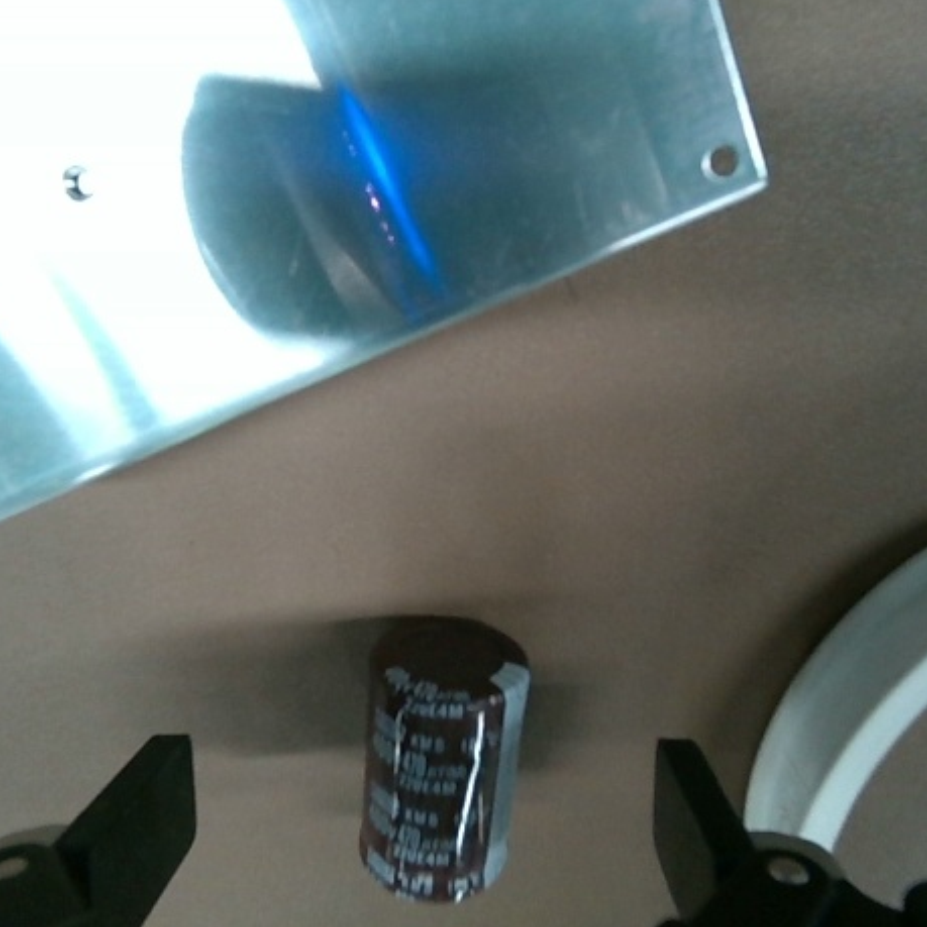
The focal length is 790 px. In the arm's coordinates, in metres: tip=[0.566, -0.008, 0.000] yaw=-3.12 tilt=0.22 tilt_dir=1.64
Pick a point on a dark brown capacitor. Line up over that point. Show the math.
Dark brown capacitor: pixel (437, 758)
Where the gripper would land: (423, 781)
Error right in the image: about 0.004 m
Error up in the image: about 0.021 m
Image right, in the arm's axes = (cos(yaw), sin(yaw)) = (cos(-3.12), sin(-3.12)) = (-1.000, -0.022)
Image up, in the arm's axes = (-sin(yaw), cos(yaw)) = (0.022, -1.000)
Move = error right * image right + error up * image up = 0.004 * (-1.000, -0.022) + 0.021 * (0.022, -1.000) = (-0.004, -0.021) m
New position = tip + move = (0.566, -0.008) + (-0.004, -0.021) = (0.562, -0.029) m
Length of the move = sqrt((-0.004)^2 + (-0.021)^2) = 0.021 m
Lined up before moving (within 0.02 m)? 0.021 >= 0.02, so no
